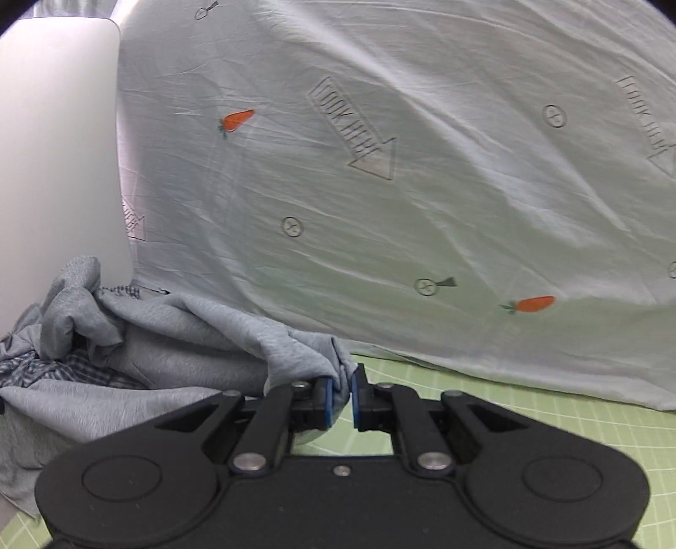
The 3D distance between the surface at <244, 99> and the surface at <435, 124> comes to 24.7 cm.
The 3D distance between the surface at <175, 156> and the surface at <448, 152> comes to 40.8 cm.
The 3D distance between the surface at <116, 461> and the surface at <297, 210> comes to 35.9 cm.
Between the surface at <297, 210> and the surface at <448, 152>, the one closer to the camera is the surface at <448, 152>.
